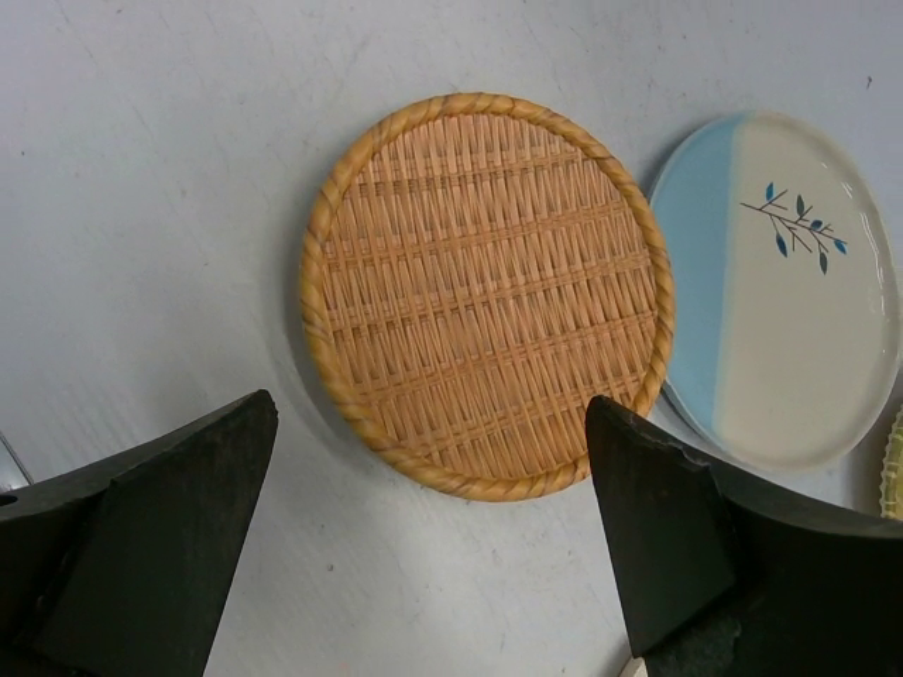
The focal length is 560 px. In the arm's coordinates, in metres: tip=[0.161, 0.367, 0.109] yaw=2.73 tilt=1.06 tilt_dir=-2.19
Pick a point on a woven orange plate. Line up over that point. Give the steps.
Woven orange plate: pixel (487, 282)
Going straight down, the gripper lands at: (371, 411)
Error right in the picture ≈ 0.053 m
Error up in the picture ≈ 0.058 m
Picture right, in the arm's axes = (cos(yaw), sin(yaw)) = (cos(2.73), sin(2.73)) = (-0.916, 0.400)
Picture up, in the arm's axes = (-sin(yaw), cos(yaw)) = (-0.400, -0.916)
Move = error right · picture right + error up · picture up = 0.053 · (-0.916, 0.400) + 0.058 · (-0.400, -0.916) = (-0.072, -0.032) m
Target = tip + move = (0.161, 0.367) + (-0.072, -0.032) = (0.089, 0.335) m
Length of the move = √((-0.072)² + (-0.032)²) = 0.079 m
Lined up before the move (within 0.02 m)? 0.079 ≥ 0.02, so no
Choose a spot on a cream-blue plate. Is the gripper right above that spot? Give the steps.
Cream-blue plate: pixel (790, 296)
Going straight down, the gripper lands at: (371, 411)
Error right in the picture ≈ 0.253 m
Error up in the picture ≈ 0.071 m
Picture right, in the arm's axes = (cos(yaw), sin(yaw)) = (cos(2.73), sin(2.73)) = (-0.916, 0.400)
Picture up, in the arm's axes = (-sin(yaw), cos(yaw)) = (-0.400, -0.916)
Move = error right · picture right + error up · picture up = 0.253 · (-0.916, 0.400) + 0.071 · (-0.400, -0.916) = (-0.260, 0.036) m
Target = tip + move = (0.161, 0.367) + (-0.260, 0.036) = (-0.099, 0.403) m
Length of the move = √((-0.260)² + 0.036²) = 0.262 m
Lined up (within 0.02 m)? 0.262 ≥ 0.02, so no
